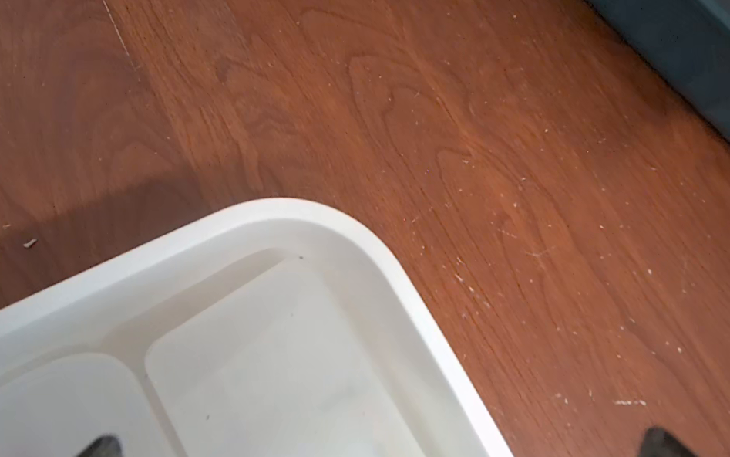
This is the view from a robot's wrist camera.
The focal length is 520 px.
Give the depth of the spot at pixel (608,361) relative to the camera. 11.1 in
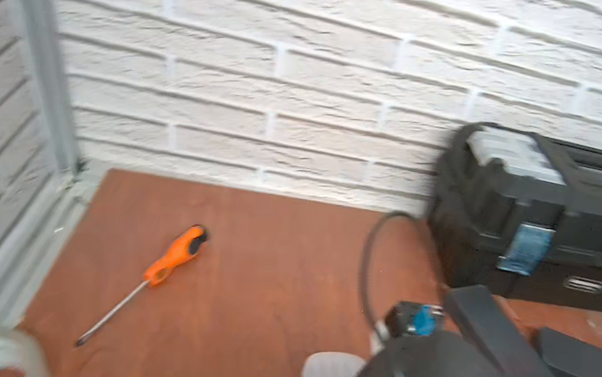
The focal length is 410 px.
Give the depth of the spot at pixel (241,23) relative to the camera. 24.6 in
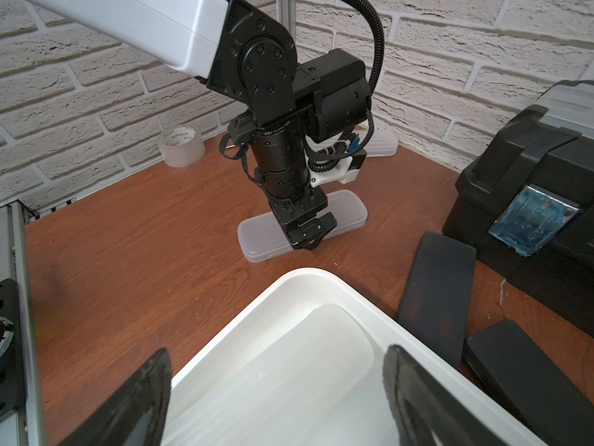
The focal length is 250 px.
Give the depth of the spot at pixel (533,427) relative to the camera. 9.9 in
